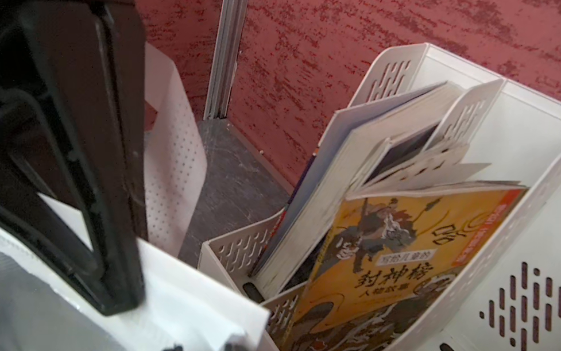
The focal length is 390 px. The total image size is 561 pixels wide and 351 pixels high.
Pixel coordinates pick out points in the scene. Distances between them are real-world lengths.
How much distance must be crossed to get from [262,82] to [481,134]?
372mm

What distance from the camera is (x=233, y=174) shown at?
2.091 ft

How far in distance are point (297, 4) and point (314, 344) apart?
0.449m

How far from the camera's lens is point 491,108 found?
0.422 meters

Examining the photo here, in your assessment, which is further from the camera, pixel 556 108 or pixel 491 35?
pixel 491 35

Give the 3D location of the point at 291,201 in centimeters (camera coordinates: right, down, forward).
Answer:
(0.7, 2.2, 39.4)

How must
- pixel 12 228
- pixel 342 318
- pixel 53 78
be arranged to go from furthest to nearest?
1. pixel 342 318
2. pixel 12 228
3. pixel 53 78

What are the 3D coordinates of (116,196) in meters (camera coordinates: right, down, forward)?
(-0.042, 0.005, 0.093)

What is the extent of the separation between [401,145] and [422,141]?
0.101 ft

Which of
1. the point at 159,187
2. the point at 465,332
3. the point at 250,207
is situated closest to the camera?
the point at 159,187

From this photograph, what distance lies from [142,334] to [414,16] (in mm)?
459

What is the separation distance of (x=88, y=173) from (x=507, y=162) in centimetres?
42.4

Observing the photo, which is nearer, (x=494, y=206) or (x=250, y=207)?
(x=494, y=206)

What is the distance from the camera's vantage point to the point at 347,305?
1.178 feet

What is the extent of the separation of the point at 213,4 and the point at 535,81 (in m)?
0.483

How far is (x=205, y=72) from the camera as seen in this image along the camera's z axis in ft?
2.443

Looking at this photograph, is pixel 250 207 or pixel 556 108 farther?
pixel 250 207

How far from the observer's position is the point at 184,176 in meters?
0.141

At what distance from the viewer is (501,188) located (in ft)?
1.075

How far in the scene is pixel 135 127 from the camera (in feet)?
0.336

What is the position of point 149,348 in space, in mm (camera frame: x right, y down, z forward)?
(-40, 48, 113)

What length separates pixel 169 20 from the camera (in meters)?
0.633

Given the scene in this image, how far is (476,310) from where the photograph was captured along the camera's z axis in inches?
19.06
